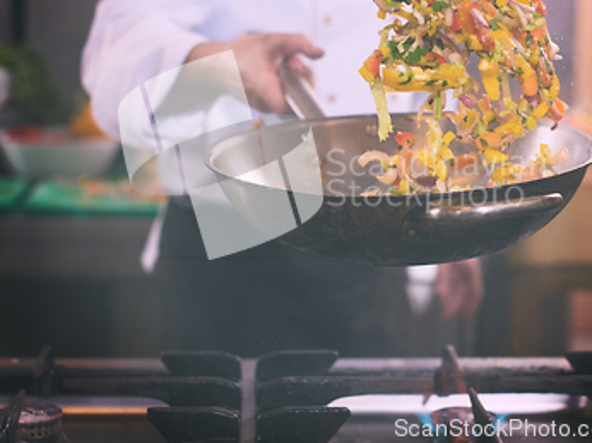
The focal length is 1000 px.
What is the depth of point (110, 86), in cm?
119.5
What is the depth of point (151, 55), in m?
1.158
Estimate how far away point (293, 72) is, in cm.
104.4
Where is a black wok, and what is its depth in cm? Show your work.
Pixel: (387, 214)
Opposite edges: (219, 180), (565, 204)
Span in pixels = sqrt((565 - 219)^2 + (204 - 180)^2) = 347 px
True span: about 28.8 cm
Depth = focal length * true span / span in pixels = 1000 * 28.8 / 347 = 83.0 cm
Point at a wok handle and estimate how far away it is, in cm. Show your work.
Pixel: (476, 212)
Opposite edges: (404, 223), (563, 200)
Span in pixels = sqrt((563 - 404)^2 + (223 - 200)^2) = 161 px
True span: about 12.7 cm
Depth = focal length * true span / span in pixels = 1000 * 12.7 / 161 = 78.9 cm
